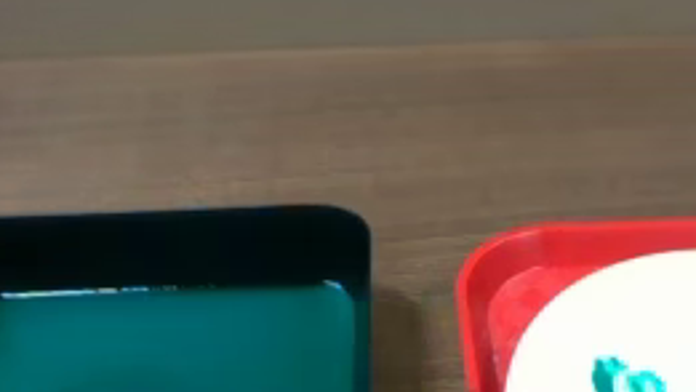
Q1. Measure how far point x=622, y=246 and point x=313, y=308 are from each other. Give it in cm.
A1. 14.1

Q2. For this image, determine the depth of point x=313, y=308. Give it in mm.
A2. 374

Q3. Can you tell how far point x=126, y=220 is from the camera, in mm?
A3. 370

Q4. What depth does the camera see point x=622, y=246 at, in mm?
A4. 384

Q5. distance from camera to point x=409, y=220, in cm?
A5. 43.0

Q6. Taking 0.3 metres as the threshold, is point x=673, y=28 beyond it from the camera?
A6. yes

